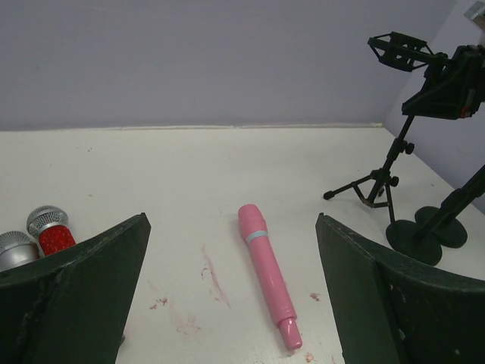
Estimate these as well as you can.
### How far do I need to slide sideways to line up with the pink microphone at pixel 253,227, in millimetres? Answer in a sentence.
For the fingers to line up with the pink microphone at pixel 253,227, the hand should shift 21 mm right.

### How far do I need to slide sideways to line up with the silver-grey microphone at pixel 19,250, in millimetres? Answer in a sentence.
For the fingers to line up with the silver-grey microphone at pixel 19,250, the hand should shift 279 mm left.

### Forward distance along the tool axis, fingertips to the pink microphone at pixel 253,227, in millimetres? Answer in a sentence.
The forward distance from the fingertips along the tool axis to the pink microphone at pixel 253,227 is 179 mm.

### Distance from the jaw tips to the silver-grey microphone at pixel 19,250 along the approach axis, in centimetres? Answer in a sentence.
Projected onto the approach axis, the distance from the fingertips to the silver-grey microphone at pixel 19,250 comes to 9.4 cm.

